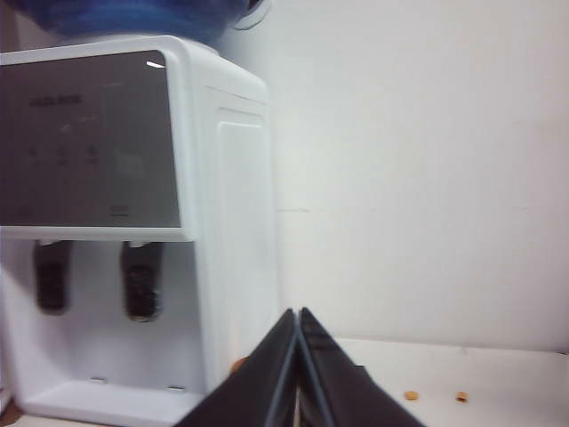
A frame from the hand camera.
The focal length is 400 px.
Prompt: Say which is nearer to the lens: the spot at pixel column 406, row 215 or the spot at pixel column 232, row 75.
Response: The spot at pixel column 232, row 75

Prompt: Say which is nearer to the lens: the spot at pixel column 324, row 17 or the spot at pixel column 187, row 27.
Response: The spot at pixel column 187, row 27

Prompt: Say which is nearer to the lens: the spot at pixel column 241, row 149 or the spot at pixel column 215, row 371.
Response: The spot at pixel column 215, row 371

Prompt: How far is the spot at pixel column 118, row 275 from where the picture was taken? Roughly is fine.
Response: 17 inches

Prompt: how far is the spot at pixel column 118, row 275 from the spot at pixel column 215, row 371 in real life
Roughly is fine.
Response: 6 inches

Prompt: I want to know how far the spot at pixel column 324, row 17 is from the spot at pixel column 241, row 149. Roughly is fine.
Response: 9 inches

